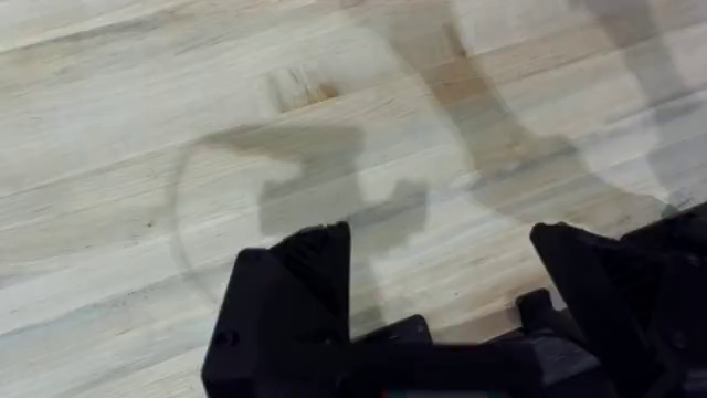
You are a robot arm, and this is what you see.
Question: Which lies at the greater depth: the surface at (615,180) or the surface at (338,108)?
1) the surface at (615,180) 2) the surface at (338,108)
Answer: 1

Question: How far away does the surface at (402,153) sit from the point where this was shot?
1) 25.0 cm 2) 96.8 cm 3) 49.2 cm
Answer: 3

Question: Is the surface at (123,224) nearer the camera than the surface at (521,258) is?
1) No 2) Yes
Answer: 2

Question: What depth does the camera see the surface at (424,194) at?
1) 50.2 cm 2) 102.2 cm
Answer: 1

Question: Guess how far the surface at (651,156) is from the lens.
1) 86.3 cm 2) 55.1 cm
Answer: 2

Question: How far apart are the surface at (123,224) and the surface at (521,258) in real space, point to point?
1) 89.0 cm 2) 49.0 cm 3) 27.0 cm
Answer: 2

